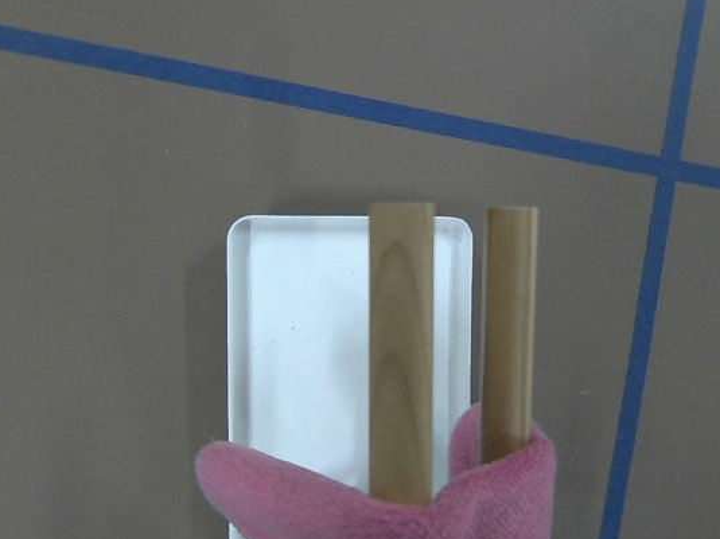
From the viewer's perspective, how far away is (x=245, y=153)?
10.74 inches

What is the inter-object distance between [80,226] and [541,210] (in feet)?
0.673

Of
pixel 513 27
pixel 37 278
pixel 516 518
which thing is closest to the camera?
pixel 516 518

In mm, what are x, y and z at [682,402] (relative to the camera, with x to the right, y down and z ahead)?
(157, 65, 306)

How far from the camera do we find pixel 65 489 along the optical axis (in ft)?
0.875

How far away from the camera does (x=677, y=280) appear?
11.94 inches

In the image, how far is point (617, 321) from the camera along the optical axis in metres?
0.299

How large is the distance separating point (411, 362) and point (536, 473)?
1.53 inches

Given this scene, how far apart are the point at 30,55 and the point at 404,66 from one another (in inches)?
6.25

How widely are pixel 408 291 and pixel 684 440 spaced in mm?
237

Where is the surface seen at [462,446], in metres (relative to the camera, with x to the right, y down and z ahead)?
(0.030, 0.053, 0.185)

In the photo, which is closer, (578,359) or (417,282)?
(417,282)

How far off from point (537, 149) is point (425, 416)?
0.185 m

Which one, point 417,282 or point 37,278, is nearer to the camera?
point 417,282

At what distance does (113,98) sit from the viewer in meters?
0.264

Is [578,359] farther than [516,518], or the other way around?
[578,359]

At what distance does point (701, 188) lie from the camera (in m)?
0.304

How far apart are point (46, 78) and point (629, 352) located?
0.948 feet

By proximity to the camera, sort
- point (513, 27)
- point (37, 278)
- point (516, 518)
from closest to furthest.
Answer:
point (516, 518)
point (37, 278)
point (513, 27)

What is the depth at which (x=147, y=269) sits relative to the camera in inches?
10.57

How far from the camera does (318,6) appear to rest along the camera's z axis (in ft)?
0.903

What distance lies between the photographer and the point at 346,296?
279 millimetres

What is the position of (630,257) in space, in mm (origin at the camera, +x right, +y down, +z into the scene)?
(129, -6, 300)
